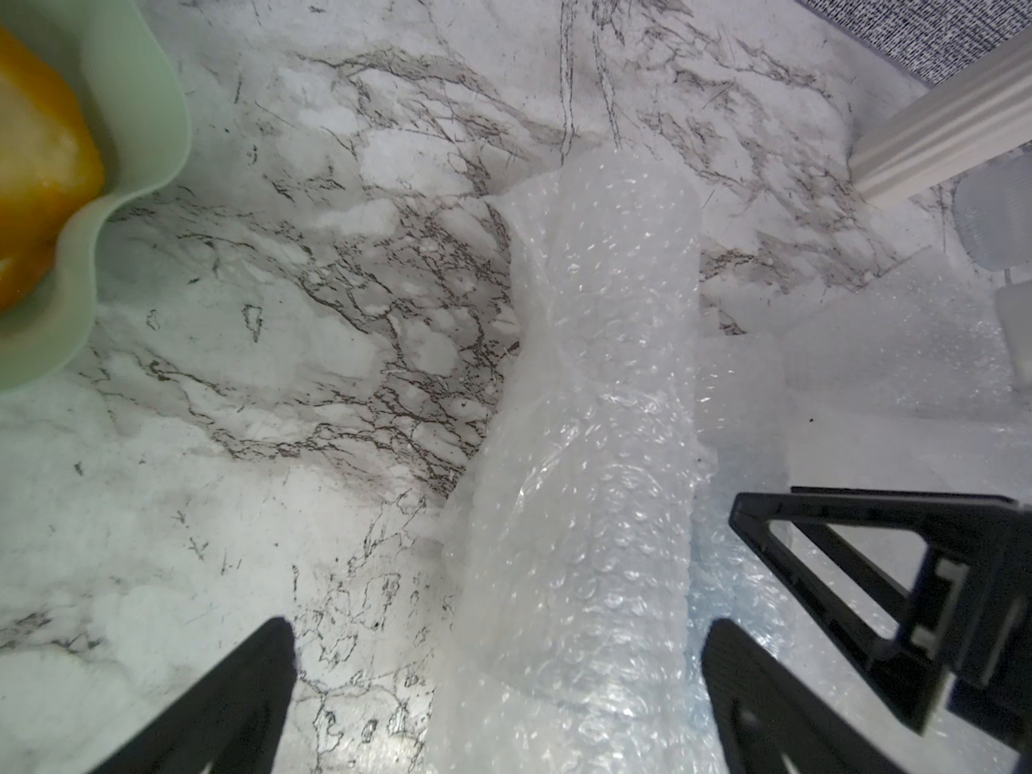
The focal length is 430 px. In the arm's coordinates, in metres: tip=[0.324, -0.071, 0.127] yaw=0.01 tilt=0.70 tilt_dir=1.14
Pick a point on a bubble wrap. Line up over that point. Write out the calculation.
Bubble wrap: pixel (562, 681)
Spot straight below the gripper: (408, 546)
Error right in the picture ≈ 0.036 m
Error up in the picture ≈ -0.027 m
Picture right, in the arm's axes = (cos(yaw), sin(yaw)) = (cos(0.01), sin(0.01)) = (1.000, 0.010)
Picture up, in the arm's axes = (-sin(yaw), cos(yaw)) = (-0.010, 1.000)
Move = error right · picture right + error up · picture up = 0.036 · (1.000, 0.010) + (-0.027) · (-0.010, 1.000) = (0.036, -0.027) m
New position = tip + move = (0.324, -0.071) + (0.036, -0.027) = (0.360, -0.098) m
Distance to move = √(0.036² + (-0.027)²) = 0.045 m
Lined up to begin with (within 0.02 m)? 0.045 ≥ 0.02, so no
